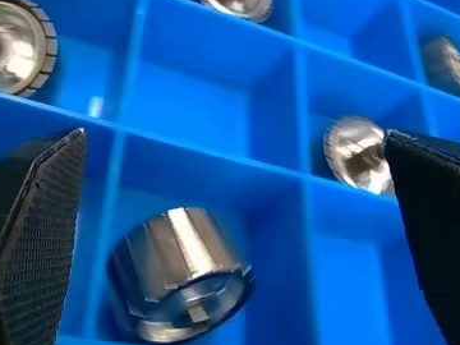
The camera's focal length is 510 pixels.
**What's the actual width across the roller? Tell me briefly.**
Just about 3.1 centimeters.

